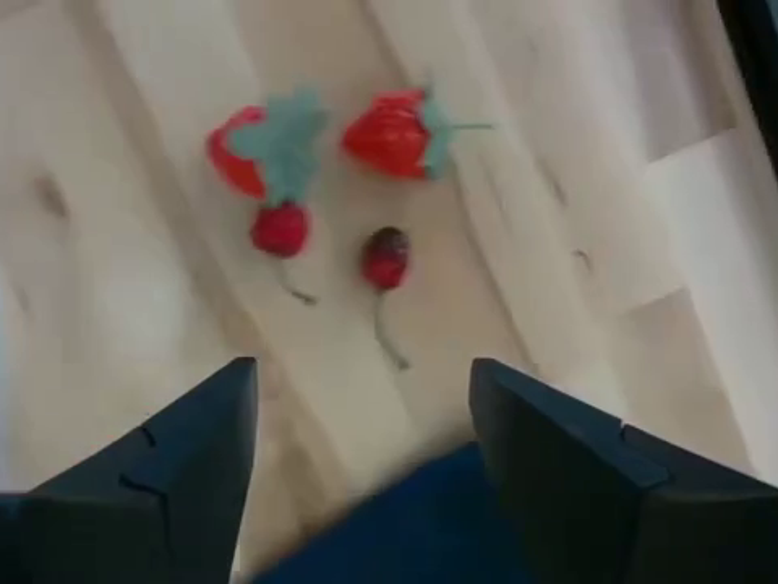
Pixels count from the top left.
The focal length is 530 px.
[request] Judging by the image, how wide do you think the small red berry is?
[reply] About 2.1 cm across.
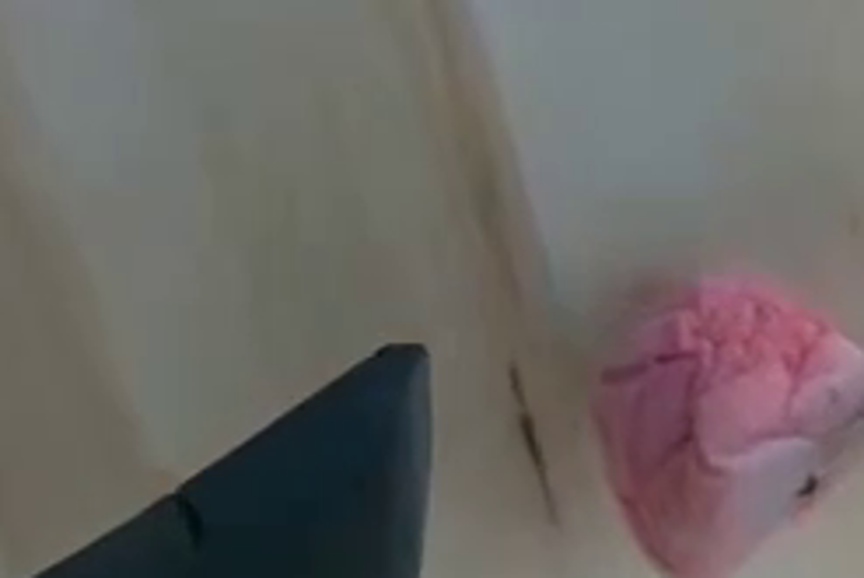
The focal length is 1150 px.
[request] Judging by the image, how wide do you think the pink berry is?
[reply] About 2.8 cm across.
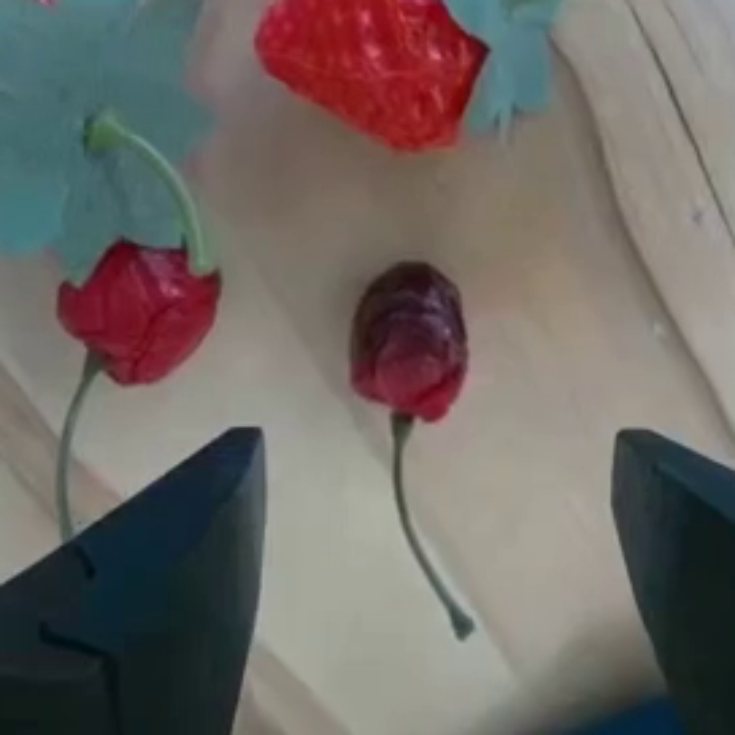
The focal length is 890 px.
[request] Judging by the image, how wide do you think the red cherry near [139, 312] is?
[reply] About 1.8 cm across.
